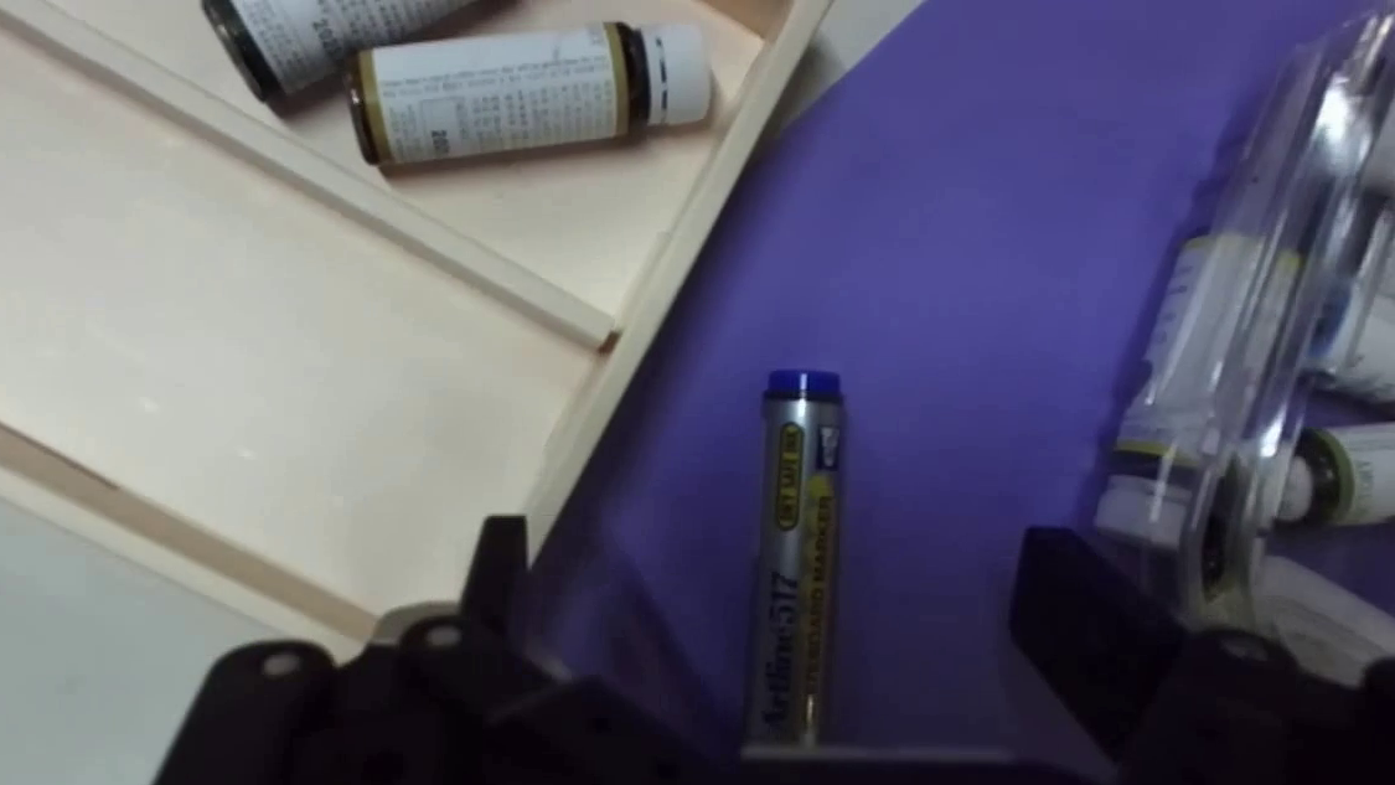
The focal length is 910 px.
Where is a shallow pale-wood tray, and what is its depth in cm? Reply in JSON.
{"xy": [268, 355], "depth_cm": 21.1}
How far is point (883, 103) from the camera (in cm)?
22.6
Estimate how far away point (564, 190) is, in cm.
21.7
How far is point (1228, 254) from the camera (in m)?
0.21
